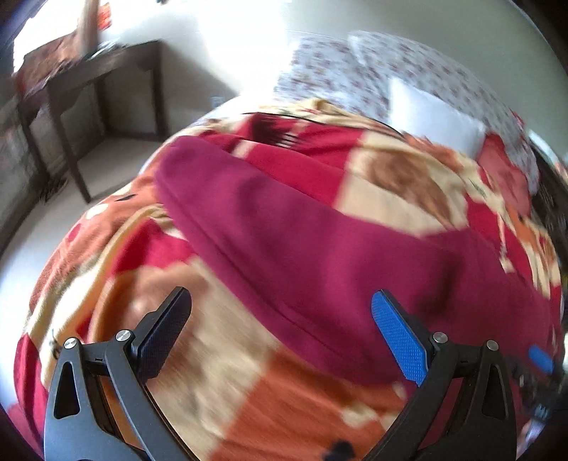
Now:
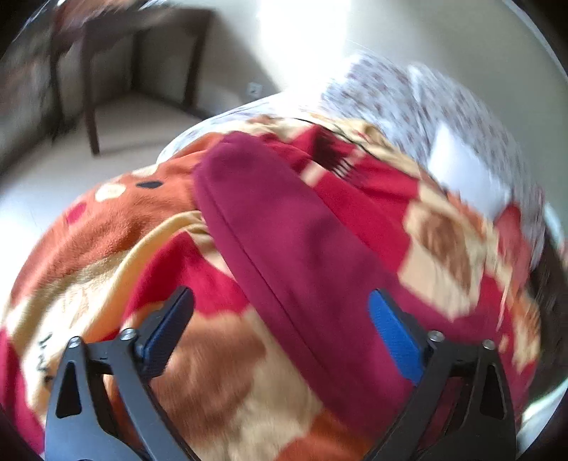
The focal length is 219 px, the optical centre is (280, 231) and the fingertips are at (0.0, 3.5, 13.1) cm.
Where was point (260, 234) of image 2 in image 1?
[203, 203]
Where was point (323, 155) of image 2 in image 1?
[265, 135]
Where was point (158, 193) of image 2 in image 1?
[131, 200]
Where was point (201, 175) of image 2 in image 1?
[158, 176]
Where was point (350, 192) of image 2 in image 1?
[281, 153]
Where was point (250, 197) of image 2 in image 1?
[194, 180]
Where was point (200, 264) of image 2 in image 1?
[162, 237]
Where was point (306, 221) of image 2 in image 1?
[238, 183]
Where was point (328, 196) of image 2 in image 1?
[258, 162]
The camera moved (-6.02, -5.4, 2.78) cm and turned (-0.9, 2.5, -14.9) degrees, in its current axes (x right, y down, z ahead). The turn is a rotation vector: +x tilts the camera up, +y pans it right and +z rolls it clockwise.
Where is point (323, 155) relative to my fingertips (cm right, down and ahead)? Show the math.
Same point in image 1: (265, 135)
Lens distortion: small
With the camera's turn undone = (265, 135) rotated by (0.9, -2.5, 14.9) degrees = (281, 129)
Disparity in x = 281 - 323 = -42 px
Pixels from centre = 281 - 280 = 1 px
Depth = (focal length * move right - pixels from centre * move ahead) / disparity = (219 * (-6.02) - 1 * 2.78) / (-42) = (-1318.38 - 2.78) / (-42) = -1321.16 / (-42) = 31.5 cm
Right of the camera ~ 6.5 cm
Down from the camera ~ -11.6 cm
Offset = (right, down, depth) - fingertips = (6.5, -11.6, 31.5) - (0.0, 3.5, 13.1) = (6.5, -15.1, 18.4) cm
Is that point where the fingertips would close? no
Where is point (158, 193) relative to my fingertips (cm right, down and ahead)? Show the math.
Same point in image 1: (131, 200)
Lens distortion: too large to triangulate
Depth by eye ~ 19.8 cm
Right of the camera ~ -12.7 cm
Down from the camera ~ -4.0 cm
Offset = (right, down, depth) - fingertips = (-12.7, -4.0, 19.8) - (0.0, 3.5, 13.1) = (-12.7, -7.5, 6.7) cm
Is that point where the fingertips would close? no
